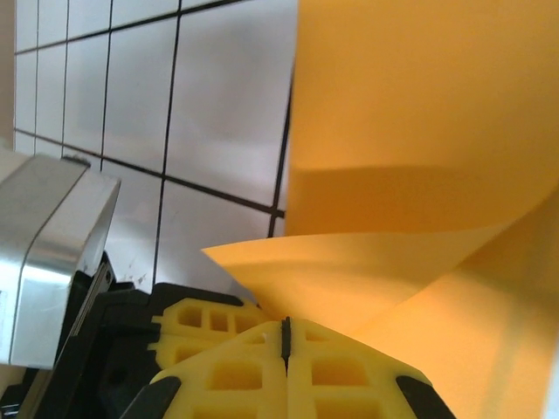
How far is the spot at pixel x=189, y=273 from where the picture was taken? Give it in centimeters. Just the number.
21.0

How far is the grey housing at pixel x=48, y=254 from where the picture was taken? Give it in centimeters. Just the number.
7.9

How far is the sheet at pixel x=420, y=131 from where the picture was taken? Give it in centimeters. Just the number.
11.6

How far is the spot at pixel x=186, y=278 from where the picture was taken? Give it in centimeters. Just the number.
21.3

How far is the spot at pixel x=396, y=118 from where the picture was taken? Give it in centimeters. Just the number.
12.2

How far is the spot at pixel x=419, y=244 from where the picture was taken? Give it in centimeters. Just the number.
11.3

